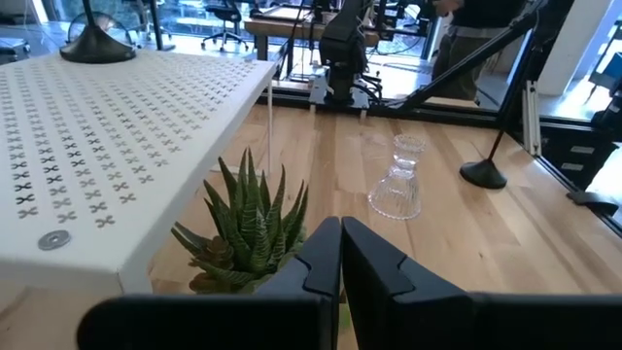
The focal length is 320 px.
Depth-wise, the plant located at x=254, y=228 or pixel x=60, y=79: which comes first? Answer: the plant located at x=254, y=228
